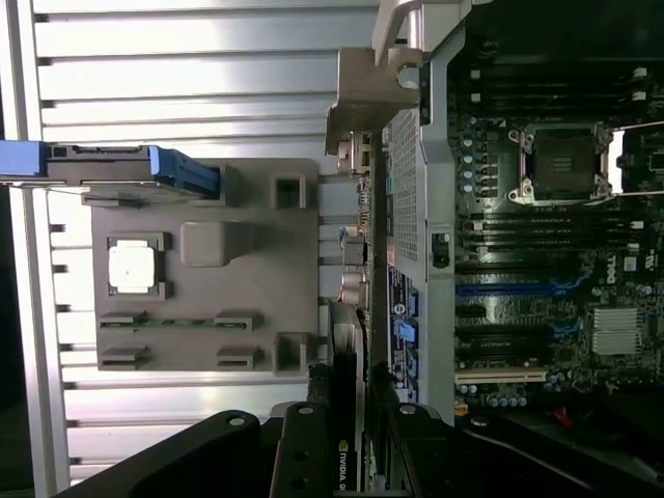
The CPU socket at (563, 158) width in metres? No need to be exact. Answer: Approximately 0.08 metres.
